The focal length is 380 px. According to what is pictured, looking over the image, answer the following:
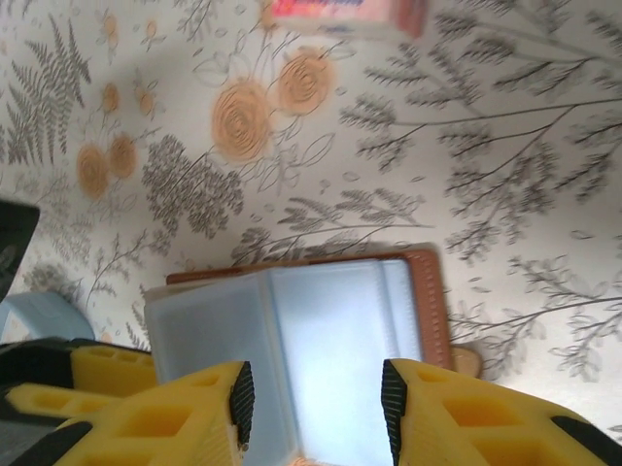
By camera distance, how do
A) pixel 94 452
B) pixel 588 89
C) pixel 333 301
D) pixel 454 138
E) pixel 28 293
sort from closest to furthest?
pixel 94 452
pixel 588 89
pixel 454 138
pixel 333 301
pixel 28 293

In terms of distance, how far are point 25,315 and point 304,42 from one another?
0.941 feet

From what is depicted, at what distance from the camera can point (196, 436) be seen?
0.058 meters

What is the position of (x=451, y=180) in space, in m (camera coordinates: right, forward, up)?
(0.052, 0.144, 0.020)

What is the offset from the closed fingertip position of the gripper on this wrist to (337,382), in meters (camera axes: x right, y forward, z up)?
(0.010, 0.082, -0.034)

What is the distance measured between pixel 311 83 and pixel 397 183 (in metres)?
0.060

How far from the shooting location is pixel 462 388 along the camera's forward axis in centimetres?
7.3

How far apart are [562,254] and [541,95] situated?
54mm

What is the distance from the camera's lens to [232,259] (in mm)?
210

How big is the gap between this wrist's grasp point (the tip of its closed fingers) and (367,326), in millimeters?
74

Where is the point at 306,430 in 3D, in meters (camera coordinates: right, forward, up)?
(-0.004, 0.190, -0.100)

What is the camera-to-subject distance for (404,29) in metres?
0.130

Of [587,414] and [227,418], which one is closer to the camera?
[227,418]

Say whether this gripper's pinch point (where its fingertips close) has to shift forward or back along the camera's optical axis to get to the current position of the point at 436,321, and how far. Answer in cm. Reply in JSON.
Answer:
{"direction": "forward", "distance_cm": 5.7}

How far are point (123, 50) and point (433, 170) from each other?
0.209m

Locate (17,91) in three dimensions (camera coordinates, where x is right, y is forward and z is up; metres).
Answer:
(-0.251, 0.318, 0.119)

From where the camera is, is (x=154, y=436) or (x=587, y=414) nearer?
(x=154, y=436)

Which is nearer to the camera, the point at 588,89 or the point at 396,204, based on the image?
the point at 588,89

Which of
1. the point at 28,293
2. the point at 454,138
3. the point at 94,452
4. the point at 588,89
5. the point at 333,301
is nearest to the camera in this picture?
the point at 94,452

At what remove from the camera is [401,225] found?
157 mm

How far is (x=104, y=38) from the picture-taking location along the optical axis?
0.245 m

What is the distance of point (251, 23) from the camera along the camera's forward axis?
183 mm

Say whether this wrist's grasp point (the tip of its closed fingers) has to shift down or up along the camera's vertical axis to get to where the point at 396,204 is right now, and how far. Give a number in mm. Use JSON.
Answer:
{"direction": "up", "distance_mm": 47}

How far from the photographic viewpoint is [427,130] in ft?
0.480

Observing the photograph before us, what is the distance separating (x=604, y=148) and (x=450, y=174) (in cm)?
4.7

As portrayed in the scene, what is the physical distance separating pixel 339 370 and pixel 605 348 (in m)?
0.101

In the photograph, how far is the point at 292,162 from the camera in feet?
0.594
